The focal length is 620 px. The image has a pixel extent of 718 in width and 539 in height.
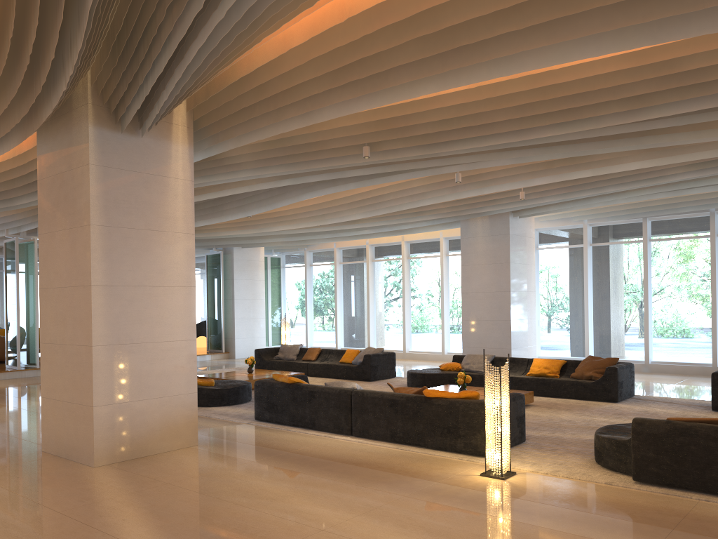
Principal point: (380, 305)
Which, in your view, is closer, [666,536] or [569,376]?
[666,536]

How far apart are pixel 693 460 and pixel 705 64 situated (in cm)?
353

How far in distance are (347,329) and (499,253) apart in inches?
303

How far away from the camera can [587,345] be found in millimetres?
14962

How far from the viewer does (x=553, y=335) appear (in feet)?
51.6

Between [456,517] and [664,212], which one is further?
[664,212]

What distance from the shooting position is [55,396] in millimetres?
6943

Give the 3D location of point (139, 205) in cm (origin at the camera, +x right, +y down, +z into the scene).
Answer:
(-264, -109, 683)

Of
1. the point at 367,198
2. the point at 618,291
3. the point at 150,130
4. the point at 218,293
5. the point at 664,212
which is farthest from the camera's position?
the point at 218,293

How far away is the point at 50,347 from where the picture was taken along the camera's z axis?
23.0ft

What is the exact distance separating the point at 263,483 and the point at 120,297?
8.47 ft

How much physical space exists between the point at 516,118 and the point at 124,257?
459 cm

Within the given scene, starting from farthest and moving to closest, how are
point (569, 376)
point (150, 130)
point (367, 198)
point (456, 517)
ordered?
point (367, 198), point (569, 376), point (150, 130), point (456, 517)

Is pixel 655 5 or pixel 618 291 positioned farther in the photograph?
pixel 618 291

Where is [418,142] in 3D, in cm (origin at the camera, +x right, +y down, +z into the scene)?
(47, -200, 765)

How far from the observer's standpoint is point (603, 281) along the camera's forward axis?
14.9 m

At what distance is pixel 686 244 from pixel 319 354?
870 cm

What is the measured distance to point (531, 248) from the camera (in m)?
14.4

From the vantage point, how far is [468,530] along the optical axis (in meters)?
4.47

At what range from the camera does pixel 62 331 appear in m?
6.82

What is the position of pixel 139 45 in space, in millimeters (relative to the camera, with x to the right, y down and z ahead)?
(-2012, -2161, 5183)

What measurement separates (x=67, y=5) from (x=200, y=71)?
1.12 m

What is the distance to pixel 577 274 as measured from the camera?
15.3m
